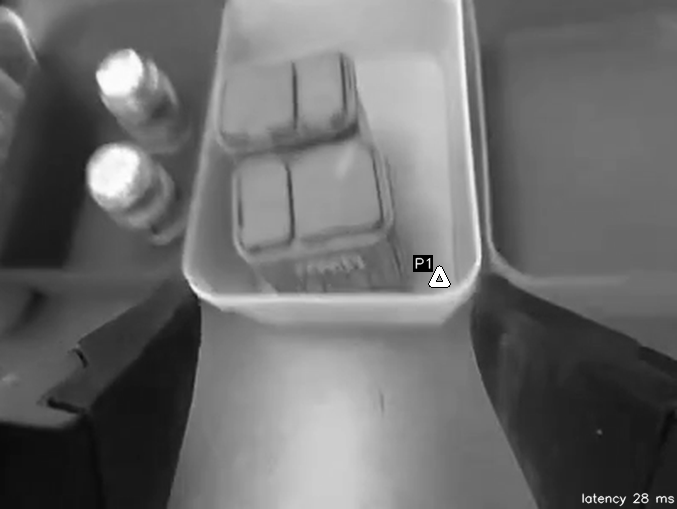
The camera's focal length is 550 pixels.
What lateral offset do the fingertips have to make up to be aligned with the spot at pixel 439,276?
right by 6.9 centimetres
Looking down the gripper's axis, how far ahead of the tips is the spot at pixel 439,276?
15.4 centimetres
